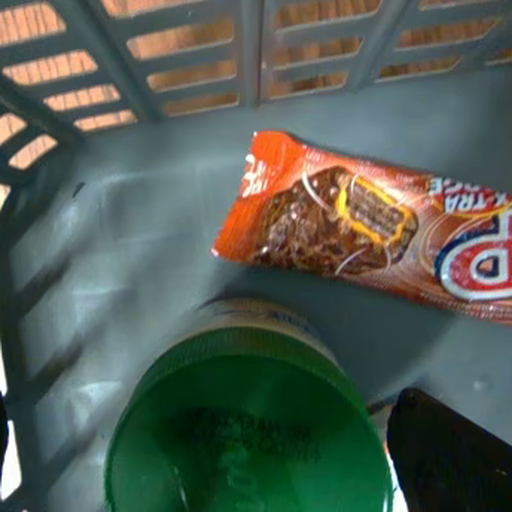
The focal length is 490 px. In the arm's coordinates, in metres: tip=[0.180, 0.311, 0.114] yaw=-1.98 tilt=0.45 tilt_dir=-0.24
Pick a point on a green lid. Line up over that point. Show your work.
Green lid: pixel (244, 435)
Spot straight below the gripper: (189, 416)
Offset right in the picture ≈ 0.011 m
Offset up in the picture ≈ 0.000 m
Picture right, in the arm's axes = (cos(yaw), sin(yaw)) = (cos(-1.98), sin(-1.98)) = (-0.398, -0.917)
Picture up, in the arm's axes = (-sin(yaw), cos(yaw)) = (0.917, -0.398)
Move = offset right × picture right + offset up × picture up = 0.011 × (-0.398, -0.917) + 0.000 × (0.917, -0.398) = (-0.004, -0.010) m
New position = tip + move = (0.180, 0.311) + (-0.004, -0.010) = (0.176, 0.301) m
Length of the move = √((-0.004)² + (-0.010)²) = 0.011 m
Lined up to begin with (within 0.02 m)? 0.011 < 0.02, so yes
